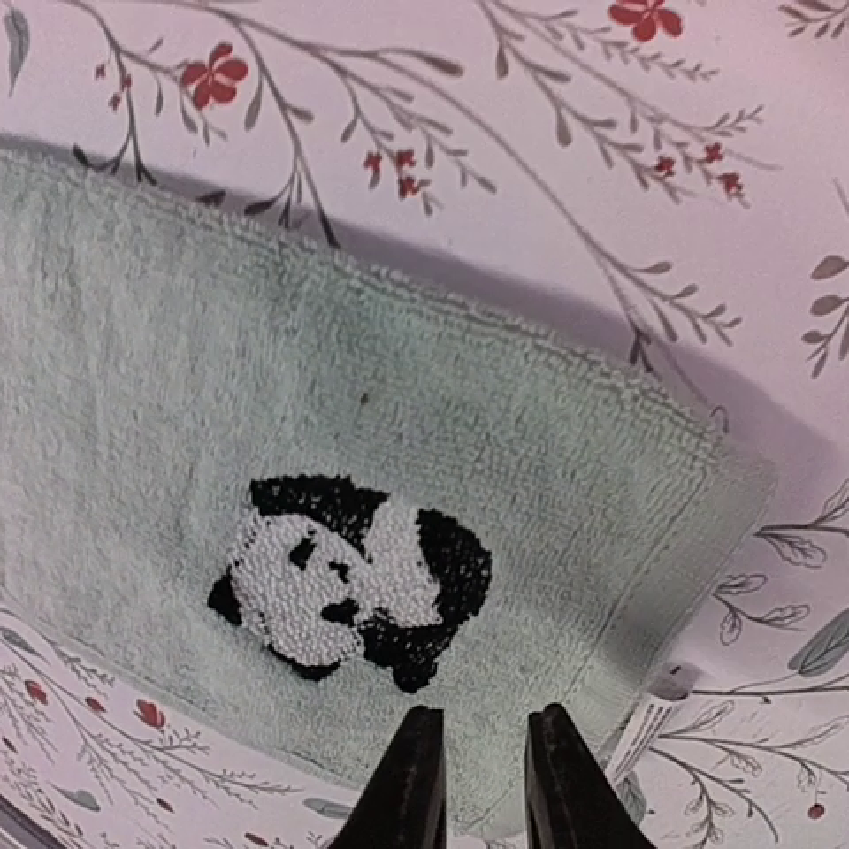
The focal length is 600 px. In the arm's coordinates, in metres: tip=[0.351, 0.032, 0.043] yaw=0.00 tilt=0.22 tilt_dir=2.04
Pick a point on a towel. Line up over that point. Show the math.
Towel: at (322, 496)
Spot straight below the gripper: (498, 630)
Offset right in the picture ≈ -0.035 m
Offset up in the picture ≈ 0.031 m
Picture right, in the arm's axes = (cos(yaw), sin(yaw)) = (cos(0.00), sin(0.00)) = (1.000, 0.000)
Picture up, in the arm's axes = (-sin(yaw), cos(yaw)) = (0.000, 1.000)
Move = offset right * picture right + offset up * picture up = -0.035 * (1.000, 0.000) + 0.031 * (0.000, 1.000) = (-0.035, 0.031) m
New position = tip + move = (0.351, 0.032) + (-0.035, 0.031) = (0.316, 0.063) m
Length of the move = sqrt((-0.035)^2 + 0.031^2) = 0.047 m
Lined up already (within 0.02 m)? 0.047 >= 0.02, so no
